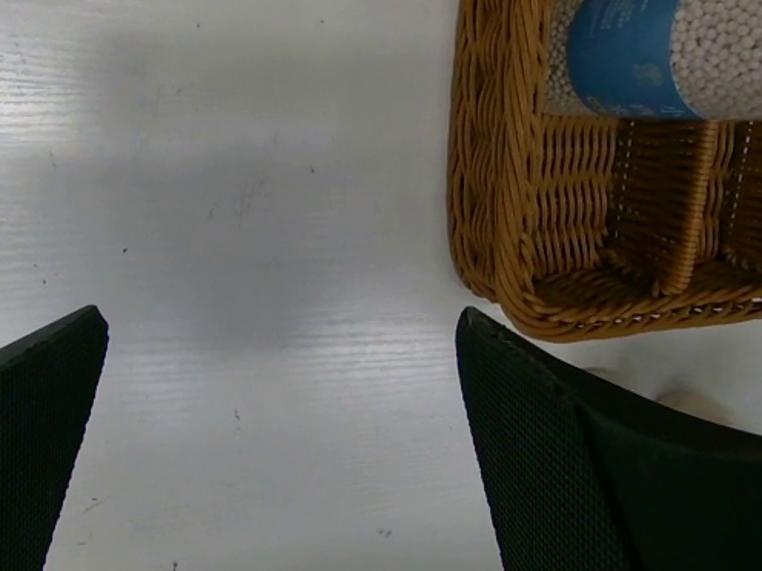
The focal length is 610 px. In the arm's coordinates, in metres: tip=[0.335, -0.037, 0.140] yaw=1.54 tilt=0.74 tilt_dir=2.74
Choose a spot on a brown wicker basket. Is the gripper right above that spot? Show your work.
Brown wicker basket: at (602, 226)
Going straight down, the gripper lands at: (199, 230)
Gap right in the image ≈ 0.219 m
Gap up in the image ≈ -0.007 m
Image right, in the arm's axes = (cos(yaw), sin(yaw)) = (cos(1.54), sin(1.54)) = (0.031, 1.000)
Image up, in the arm's axes = (-sin(yaw), cos(yaw)) = (-1.000, 0.031)
Move = gap right × image right + gap up × image up = 0.219 × (0.031, 1.000) + (-0.007) × (-1.000, 0.031) = (0.014, 0.219) m
Goal = tip + move = (0.335, -0.037) + (0.014, 0.219) = (0.349, 0.182) m
Length of the move = √(0.014² + 0.219²) = 0.219 m
Lined up (within 0.02 m)? 0.219 ≥ 0.02, so no
